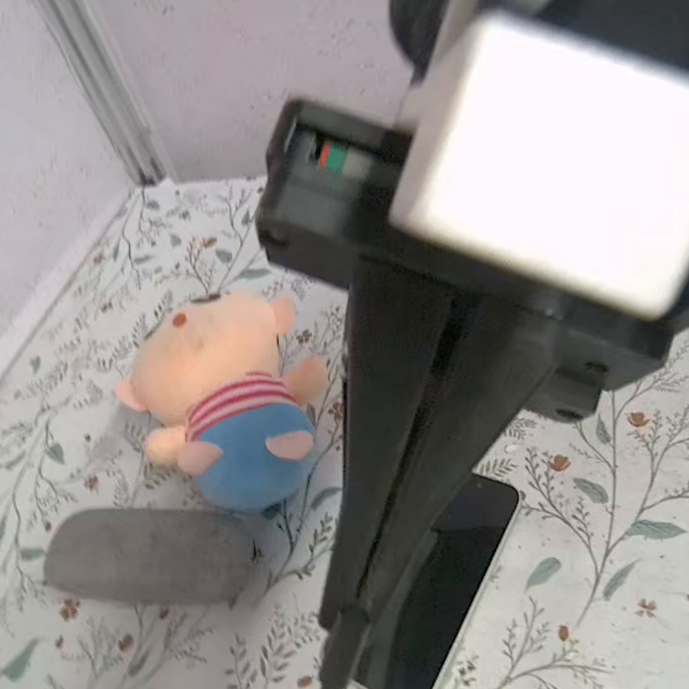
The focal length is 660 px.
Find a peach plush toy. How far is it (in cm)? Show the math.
Position in the image: (236, 426)
Edge pixels: (183, 305), (281, 500)
Size in pixels = √((281 − 183)² + (500 − 305)²) = 218 px
True size ≈ 15.3 cm
Distance = focal length × true size / size in pixels = 660 × 15.3 / 218 = 46.3 cm
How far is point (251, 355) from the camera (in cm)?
46.4
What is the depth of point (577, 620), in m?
0.363
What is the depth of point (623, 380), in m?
0.145
